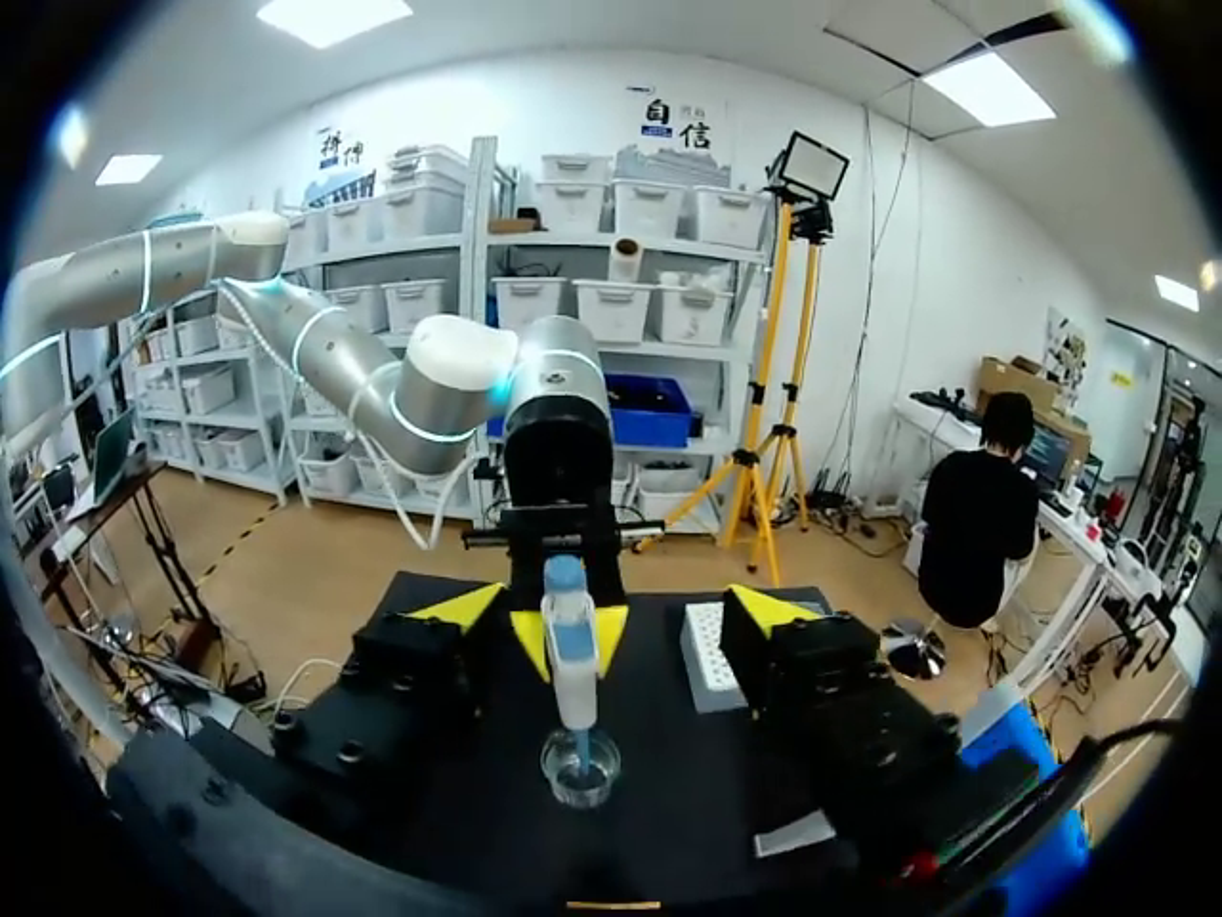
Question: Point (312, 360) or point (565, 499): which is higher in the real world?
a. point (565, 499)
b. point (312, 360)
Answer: b

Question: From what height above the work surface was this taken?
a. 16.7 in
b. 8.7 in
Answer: a

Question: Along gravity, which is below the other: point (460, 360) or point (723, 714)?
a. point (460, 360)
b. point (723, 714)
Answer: b

